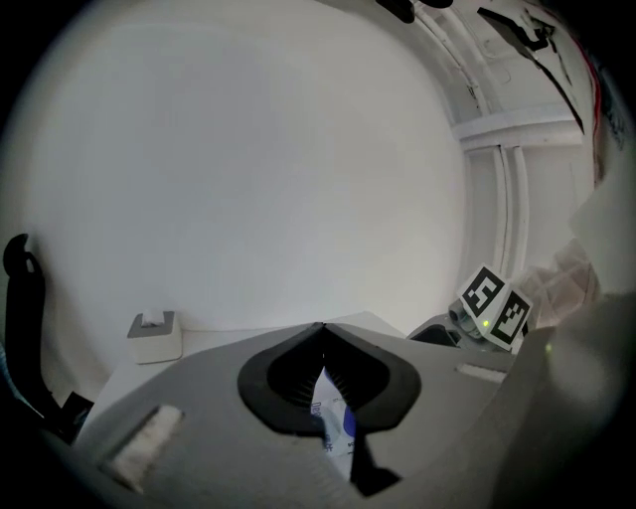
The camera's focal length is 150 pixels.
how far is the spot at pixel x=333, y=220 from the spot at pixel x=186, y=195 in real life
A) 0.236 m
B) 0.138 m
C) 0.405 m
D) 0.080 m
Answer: C
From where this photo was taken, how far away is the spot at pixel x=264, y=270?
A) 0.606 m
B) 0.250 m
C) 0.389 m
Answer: C
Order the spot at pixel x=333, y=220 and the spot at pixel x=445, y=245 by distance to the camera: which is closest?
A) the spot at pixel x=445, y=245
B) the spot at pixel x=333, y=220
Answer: B
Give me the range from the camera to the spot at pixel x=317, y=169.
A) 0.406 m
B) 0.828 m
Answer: A
